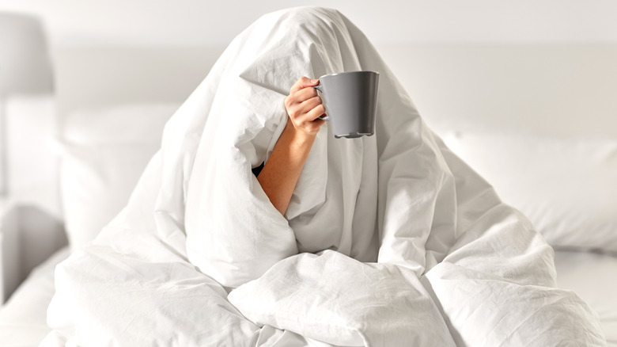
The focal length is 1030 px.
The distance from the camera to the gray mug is 1.6 meters.
